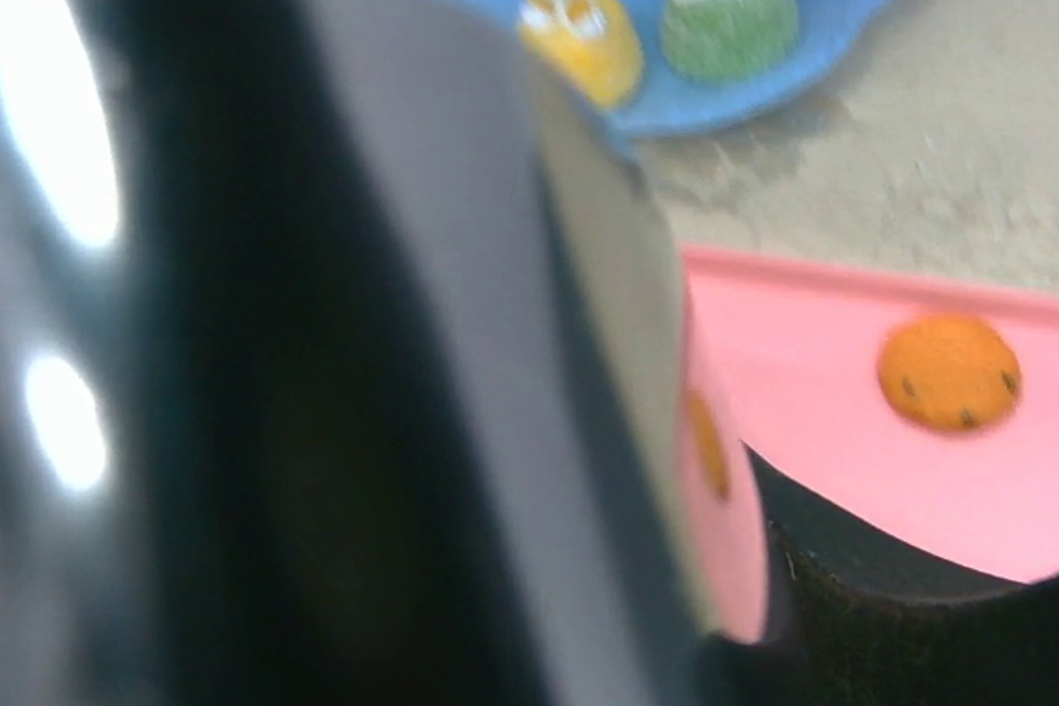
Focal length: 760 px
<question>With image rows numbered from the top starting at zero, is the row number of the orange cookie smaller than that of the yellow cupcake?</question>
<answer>No.</answer>
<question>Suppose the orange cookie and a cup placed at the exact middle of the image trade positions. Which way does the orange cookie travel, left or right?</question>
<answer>Left.</answer>
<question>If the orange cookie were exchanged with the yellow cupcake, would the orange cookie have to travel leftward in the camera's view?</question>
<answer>Yes.</answer>
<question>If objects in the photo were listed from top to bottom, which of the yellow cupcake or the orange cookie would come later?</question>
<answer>The orange cookie.</answer>
